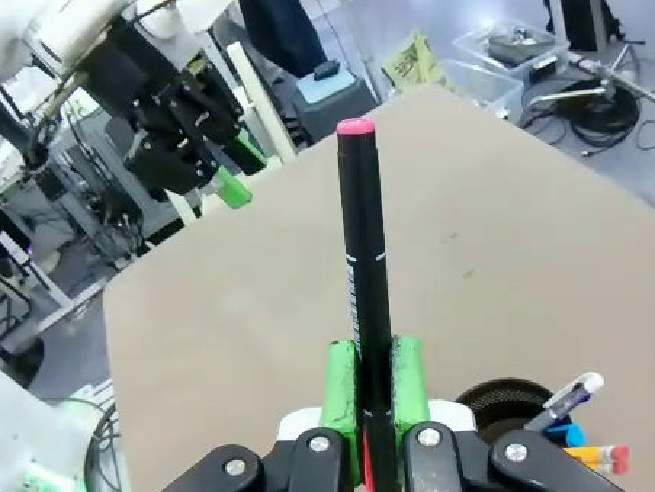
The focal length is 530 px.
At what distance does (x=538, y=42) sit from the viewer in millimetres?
1942

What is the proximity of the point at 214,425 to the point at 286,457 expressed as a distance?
1.412ft

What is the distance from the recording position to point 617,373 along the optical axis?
0.363 metres

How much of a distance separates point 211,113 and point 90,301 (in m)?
2.156

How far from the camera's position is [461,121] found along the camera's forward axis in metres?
0.688

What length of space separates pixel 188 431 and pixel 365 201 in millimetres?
454

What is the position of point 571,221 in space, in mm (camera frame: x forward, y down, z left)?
(491, -26, -245)

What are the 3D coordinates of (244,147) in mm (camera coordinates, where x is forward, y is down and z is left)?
(442, -84, 71)

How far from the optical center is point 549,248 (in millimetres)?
480

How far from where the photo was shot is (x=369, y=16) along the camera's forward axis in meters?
3.122

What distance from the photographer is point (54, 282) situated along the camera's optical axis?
8.293 feet

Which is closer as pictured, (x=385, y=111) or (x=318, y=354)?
(x=318, y=354)

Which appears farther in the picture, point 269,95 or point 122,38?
point 269,95

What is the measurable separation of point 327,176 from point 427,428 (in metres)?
0.634

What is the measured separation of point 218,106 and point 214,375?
11.05 inches

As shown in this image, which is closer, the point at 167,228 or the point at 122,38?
the point at 122,38

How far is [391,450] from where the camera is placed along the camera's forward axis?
0.462ft

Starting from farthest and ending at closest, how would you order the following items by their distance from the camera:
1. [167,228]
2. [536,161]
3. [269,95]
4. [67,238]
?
[67,238] > [167,228] > [269,95] > [536,161]

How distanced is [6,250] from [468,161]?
2.205 meters

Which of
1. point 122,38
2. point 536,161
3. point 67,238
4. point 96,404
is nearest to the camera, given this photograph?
point 122,38

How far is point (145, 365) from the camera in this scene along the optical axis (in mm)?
599

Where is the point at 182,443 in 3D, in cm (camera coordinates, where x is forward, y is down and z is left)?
(49.3, 19.7, 14.9)

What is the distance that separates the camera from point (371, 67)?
1810 millimetres
